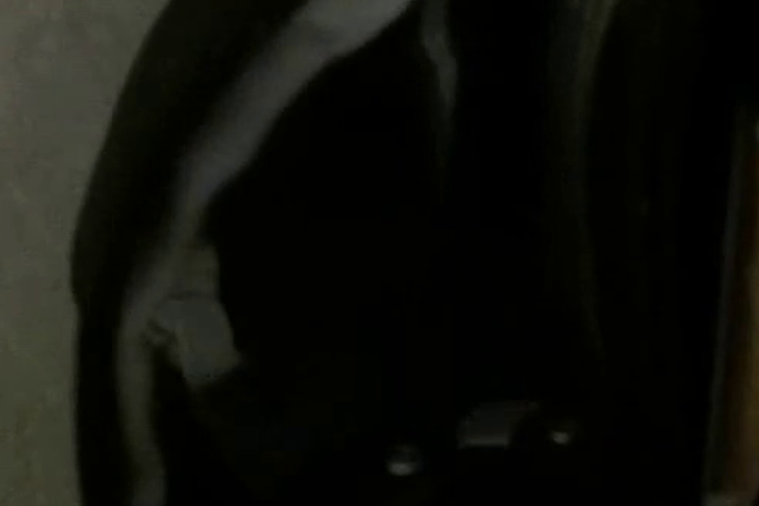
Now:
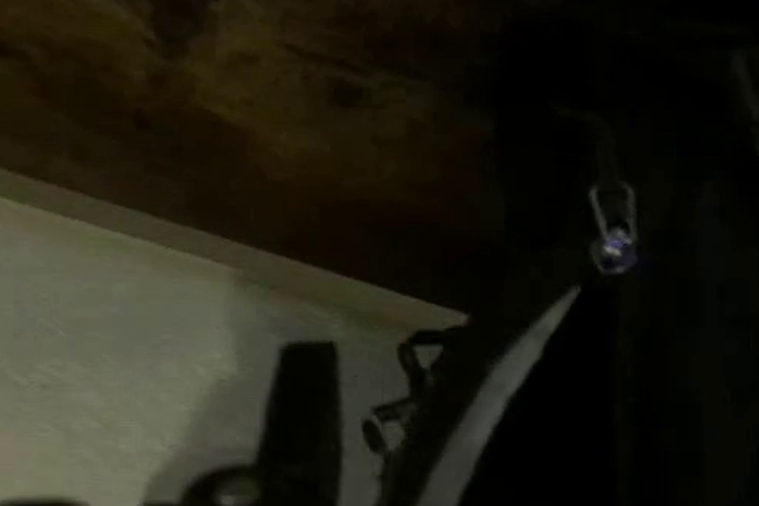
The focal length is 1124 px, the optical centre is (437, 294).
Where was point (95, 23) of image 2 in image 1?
out of view
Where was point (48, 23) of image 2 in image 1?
out of view
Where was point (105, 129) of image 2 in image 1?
out of view
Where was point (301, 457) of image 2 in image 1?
on the gripper
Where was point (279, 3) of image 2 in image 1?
out of view
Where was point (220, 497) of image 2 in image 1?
on the gripper
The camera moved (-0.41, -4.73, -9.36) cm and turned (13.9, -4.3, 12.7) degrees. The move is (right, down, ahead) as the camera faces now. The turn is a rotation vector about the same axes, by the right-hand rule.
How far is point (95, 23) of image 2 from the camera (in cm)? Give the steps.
In image 1: out of view, so can't triangulate
Depth by eye ≈ 50.8 cm
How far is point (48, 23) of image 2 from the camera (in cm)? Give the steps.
In image 1: out of view, so can't triangulate
Depth by eye ≈ 50.8 cm
